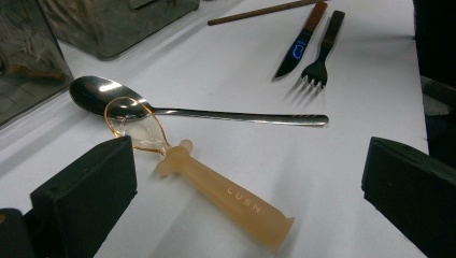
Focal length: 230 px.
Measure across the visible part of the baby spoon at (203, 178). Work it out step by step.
Actual span ≈ 13.0 cm
Endpoints: (107, 105), (283, 239)
Span in pixels = √((283 - 107)² + (239 - 105)²) = 221 px
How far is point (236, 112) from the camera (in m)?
0.182
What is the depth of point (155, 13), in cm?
22.1
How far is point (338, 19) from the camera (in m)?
0.296
